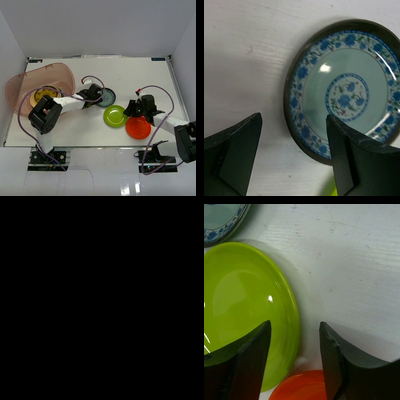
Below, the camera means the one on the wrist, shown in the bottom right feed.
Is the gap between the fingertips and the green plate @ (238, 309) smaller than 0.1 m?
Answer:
yes
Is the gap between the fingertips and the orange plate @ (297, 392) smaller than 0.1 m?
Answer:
yes
